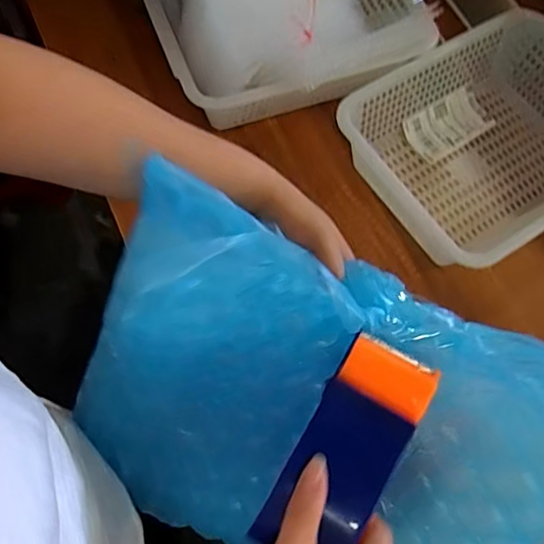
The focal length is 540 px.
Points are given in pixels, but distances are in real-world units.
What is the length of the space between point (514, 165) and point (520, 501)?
1.744ft

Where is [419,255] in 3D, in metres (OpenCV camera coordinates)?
(0.191, -0.020, 0.709)

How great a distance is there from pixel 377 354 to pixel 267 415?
112 mm

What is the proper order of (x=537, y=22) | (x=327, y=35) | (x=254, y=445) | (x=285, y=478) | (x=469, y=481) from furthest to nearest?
(x=537, y=22) → (x=327, y=35) → (x=254, y=445) → (x=469, y=481) → (x=285, y=478)

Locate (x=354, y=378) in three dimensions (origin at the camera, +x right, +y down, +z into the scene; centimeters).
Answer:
(5.1, 6.7, 33.5)

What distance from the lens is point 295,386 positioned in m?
0.390

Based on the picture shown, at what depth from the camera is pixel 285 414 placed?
1.326 ft

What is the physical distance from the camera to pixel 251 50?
0.653 m

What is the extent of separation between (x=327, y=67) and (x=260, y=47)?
0.084m

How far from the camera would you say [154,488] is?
18.59 inches

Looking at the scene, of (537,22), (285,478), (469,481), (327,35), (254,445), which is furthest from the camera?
(537,22)

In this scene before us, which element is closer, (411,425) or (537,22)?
(411,425)

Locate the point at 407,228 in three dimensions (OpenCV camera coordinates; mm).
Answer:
(177, -56, 716)

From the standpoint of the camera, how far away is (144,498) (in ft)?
1.582

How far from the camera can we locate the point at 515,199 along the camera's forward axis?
29.09 inches

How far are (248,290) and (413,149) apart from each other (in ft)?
1.668

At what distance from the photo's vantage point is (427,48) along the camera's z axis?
2.294 feet

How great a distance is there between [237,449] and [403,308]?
18.3cm

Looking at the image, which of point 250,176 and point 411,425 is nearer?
point 411,425

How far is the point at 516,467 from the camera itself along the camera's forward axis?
1.155ft

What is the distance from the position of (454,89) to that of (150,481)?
65.5cm

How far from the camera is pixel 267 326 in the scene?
0.352 m

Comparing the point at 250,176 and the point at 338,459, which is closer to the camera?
the point at 338,459
